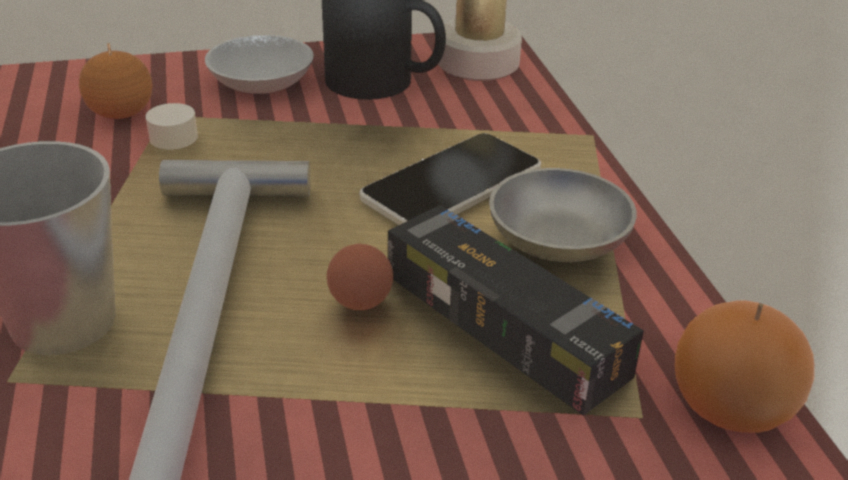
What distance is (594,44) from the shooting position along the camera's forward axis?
310.0cm

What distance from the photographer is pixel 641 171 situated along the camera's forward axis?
2457 mm

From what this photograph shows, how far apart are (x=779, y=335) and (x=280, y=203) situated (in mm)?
375

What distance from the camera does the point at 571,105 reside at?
864 mm

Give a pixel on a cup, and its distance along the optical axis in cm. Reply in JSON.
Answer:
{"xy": [55, 249], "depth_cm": 53.1}

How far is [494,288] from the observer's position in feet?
1.906

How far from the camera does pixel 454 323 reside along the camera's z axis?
0.612 m

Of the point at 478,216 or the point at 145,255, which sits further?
the point at 478,216

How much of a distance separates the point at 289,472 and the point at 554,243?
266mm

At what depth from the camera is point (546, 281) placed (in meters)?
0.588

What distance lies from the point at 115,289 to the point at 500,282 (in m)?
0.256

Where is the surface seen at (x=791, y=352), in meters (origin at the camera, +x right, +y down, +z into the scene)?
(0.194, 0.059, 0.505)

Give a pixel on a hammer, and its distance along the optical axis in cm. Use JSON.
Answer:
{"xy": [204, 295], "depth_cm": 59.2}

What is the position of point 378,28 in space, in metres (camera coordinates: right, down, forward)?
(-0.039, -0.183, 0.827)

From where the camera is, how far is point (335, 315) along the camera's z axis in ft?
2.027

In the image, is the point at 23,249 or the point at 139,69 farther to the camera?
the point at 139,69

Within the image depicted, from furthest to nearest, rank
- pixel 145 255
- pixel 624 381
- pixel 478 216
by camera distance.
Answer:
pixel 478 216
pixel 145 255
pixel 624 381

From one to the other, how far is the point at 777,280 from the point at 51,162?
181.3 cm

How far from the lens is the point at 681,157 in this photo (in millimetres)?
2519
